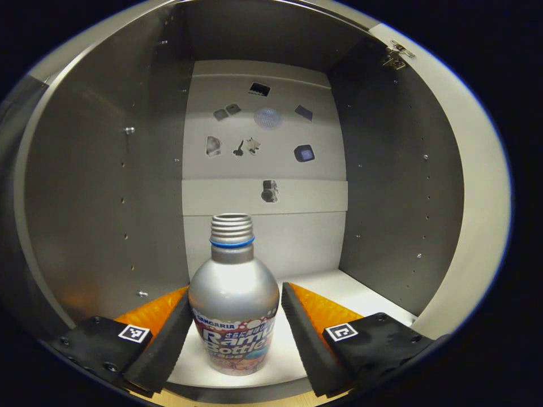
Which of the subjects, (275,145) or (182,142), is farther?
(275,145)

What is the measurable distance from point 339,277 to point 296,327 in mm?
328

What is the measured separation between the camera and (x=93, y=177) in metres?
0.073

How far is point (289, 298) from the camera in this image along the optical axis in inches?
4.84

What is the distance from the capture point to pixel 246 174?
34.3cm

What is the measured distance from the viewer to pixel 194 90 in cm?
31.1

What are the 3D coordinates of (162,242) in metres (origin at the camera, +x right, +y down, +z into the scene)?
(-0.141, 0.059, 0.200)

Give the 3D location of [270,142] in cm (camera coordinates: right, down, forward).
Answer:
(0.1, -14.4, 35.6)

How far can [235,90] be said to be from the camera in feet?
1.098

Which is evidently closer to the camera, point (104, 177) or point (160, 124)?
point (104, 177)

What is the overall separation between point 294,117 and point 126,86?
0.351 meters

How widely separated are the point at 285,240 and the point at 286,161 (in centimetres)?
18.4

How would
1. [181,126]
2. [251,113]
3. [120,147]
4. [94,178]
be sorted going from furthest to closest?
[251,113], [181,126], [120,147], [94,178]

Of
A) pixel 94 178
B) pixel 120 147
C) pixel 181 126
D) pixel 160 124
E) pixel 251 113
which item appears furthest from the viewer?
pixel 251 113

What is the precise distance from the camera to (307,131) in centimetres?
37.7

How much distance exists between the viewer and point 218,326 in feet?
0.286

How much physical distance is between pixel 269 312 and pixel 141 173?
0.602 feet

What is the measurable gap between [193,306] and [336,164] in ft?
1.322

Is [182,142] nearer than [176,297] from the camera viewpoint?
No

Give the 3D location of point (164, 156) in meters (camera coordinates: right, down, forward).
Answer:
(-0.146, -0.076, 0.212)

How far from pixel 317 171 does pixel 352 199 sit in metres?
0.106

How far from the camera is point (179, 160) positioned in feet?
0.935

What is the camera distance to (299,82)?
372 mm
